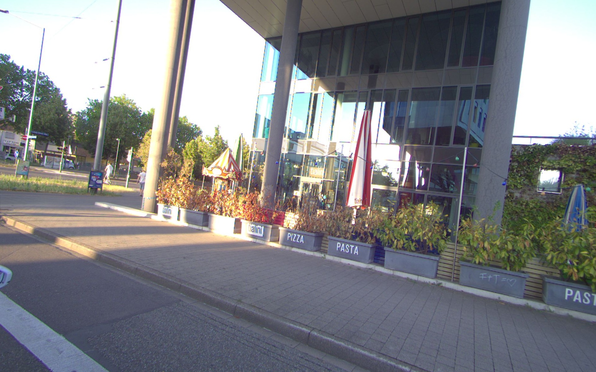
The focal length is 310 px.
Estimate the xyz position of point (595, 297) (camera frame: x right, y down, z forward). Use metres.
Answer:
(4.50, 1.51, 4.66)

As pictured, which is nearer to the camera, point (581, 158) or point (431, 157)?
point (431, 157)

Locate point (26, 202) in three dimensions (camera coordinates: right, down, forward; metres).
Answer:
(-9.55, 0.27, 10.73)

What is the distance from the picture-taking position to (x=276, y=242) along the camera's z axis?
7864 mm

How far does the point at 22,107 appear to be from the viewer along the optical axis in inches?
2045

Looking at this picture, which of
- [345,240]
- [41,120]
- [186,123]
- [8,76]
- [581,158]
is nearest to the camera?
[345,240]

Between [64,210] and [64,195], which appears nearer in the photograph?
[64,210]

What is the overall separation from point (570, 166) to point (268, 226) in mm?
16545

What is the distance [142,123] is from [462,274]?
75407 millimetres

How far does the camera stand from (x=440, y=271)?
619 cm

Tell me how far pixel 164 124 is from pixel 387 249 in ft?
30.8

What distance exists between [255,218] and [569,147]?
1692 cm

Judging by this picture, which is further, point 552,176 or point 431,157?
point 552,176

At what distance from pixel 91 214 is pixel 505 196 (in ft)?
38.1

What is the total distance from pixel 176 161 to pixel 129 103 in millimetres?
68188

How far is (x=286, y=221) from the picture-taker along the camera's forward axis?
8.10 meters

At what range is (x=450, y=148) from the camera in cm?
1370

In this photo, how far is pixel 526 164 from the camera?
16400 millimetres

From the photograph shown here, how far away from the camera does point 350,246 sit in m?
6.68

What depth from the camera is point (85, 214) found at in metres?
9.25

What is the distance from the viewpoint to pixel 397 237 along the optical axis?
6.20 meters

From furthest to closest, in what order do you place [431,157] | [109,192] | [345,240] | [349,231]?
[109,192] > [431,157] > [349,231] > [345,240]

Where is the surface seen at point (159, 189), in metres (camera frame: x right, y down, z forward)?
(-5.31, -0.18, 11.62)
